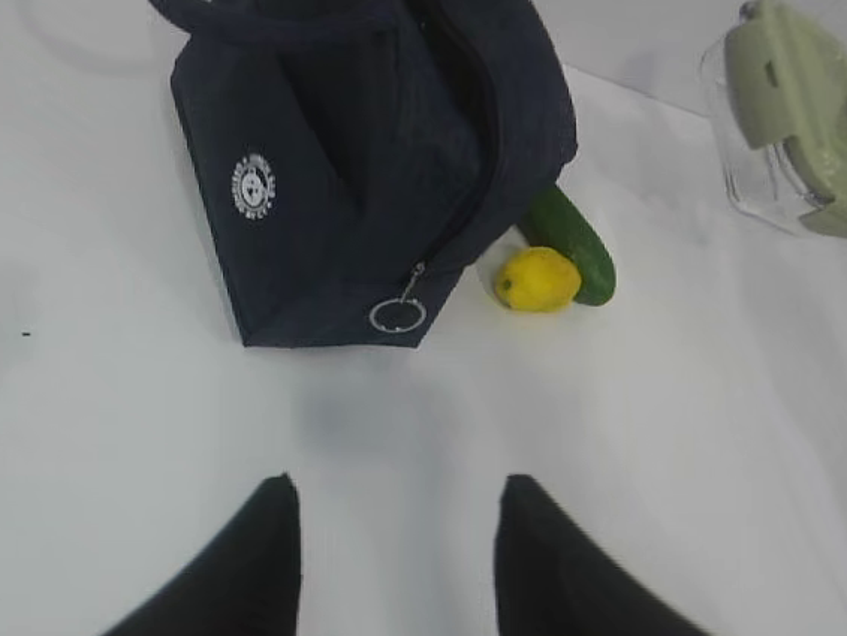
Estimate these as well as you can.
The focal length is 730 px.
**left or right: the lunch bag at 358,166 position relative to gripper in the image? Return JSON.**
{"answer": "left"}

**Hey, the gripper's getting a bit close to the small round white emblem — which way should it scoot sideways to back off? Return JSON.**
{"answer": "right"}

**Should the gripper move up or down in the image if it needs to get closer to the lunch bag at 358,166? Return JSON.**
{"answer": "up"}

